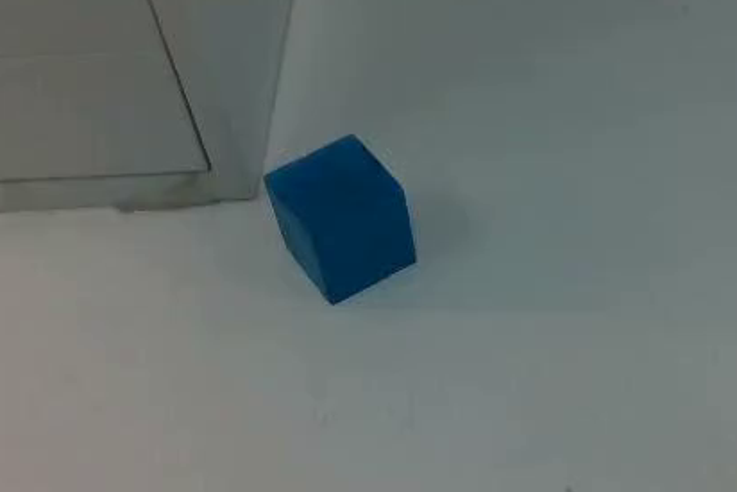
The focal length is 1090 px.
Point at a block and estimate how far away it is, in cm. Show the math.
Location: (344, 219)
Endpoints: (312, 152), (377, 281)
Size in pixels = √((377 − 312)² + (281 − 152)²) = 144 px
Physical size ≈ 6.8 cm
Depth = focal length × physical size / size in pixels = 1090 × 6.8 / 144 = 51.5 cm
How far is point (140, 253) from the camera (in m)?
0.555
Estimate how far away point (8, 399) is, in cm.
49.8
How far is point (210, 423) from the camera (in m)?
0.484
